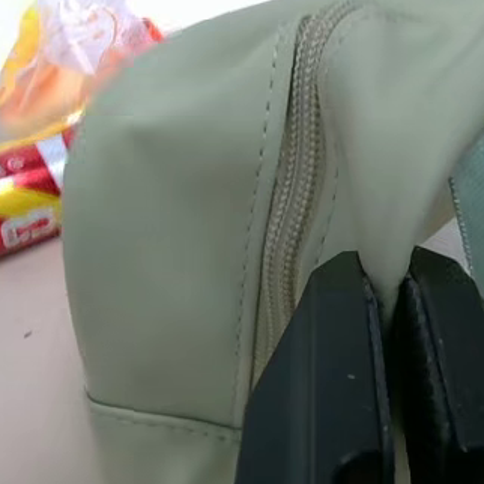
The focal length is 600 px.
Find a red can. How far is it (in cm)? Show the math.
Pixel: (0, 199)
Edges: (0, 152), (31, 243)
Size in pixels = √((31 − 0)² + (243 − 152)²) = 96 px
True size ≈ 5.3 cm
Distance from the camera = focal length × true size / size in pixels = 600 × 5.3 / 96 = 33.1 cm
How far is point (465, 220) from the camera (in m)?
0.100
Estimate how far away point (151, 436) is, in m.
0.142
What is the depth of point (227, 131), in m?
0.112
